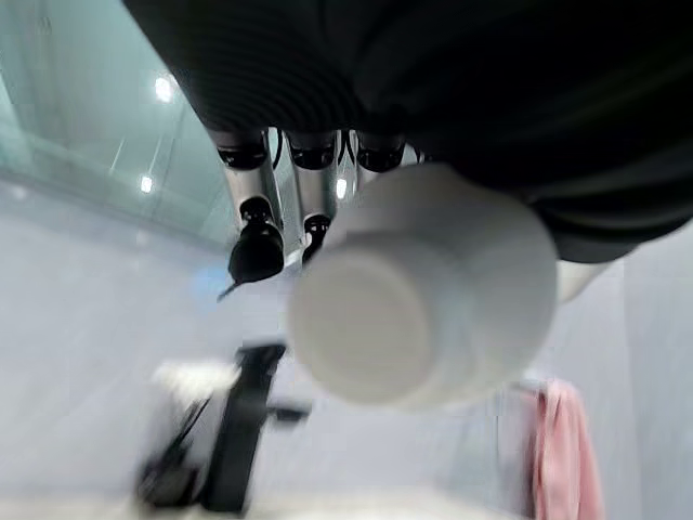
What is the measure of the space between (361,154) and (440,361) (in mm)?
75

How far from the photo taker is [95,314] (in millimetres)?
387

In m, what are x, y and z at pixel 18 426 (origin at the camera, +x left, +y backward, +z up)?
(0.331, -0.332, -0.143)

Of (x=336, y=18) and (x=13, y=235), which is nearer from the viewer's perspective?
(x=336, y=18)

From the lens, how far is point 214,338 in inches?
17.81

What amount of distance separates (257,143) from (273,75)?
0.125 feet

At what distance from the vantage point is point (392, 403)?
0.08m

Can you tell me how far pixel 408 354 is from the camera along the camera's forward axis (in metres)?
0.07

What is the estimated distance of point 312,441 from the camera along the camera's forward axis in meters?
0.50

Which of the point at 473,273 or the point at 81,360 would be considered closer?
the point at 473,273

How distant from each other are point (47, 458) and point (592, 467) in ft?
3.23

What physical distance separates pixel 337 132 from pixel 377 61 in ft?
0.18

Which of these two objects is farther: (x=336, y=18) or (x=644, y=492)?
(x=644, y=492)

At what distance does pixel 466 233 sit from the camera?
7.0 cm

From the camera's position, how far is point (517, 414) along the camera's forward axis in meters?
0.79

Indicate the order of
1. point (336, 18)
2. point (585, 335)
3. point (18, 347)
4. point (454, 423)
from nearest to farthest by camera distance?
point (336, 18)
point (18, 347)
point (454, 423)
point (585, 335)

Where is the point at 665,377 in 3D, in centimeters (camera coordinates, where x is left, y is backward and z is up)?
(-95.3, -103.8, -29.4)

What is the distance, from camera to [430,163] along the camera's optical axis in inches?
2.93

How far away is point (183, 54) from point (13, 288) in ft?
1.44

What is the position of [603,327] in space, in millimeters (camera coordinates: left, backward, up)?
(-825, -1127, -153)

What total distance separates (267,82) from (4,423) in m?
0.45

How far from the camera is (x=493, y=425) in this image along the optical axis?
732mm

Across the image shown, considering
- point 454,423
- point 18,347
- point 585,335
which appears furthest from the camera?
point 585,335
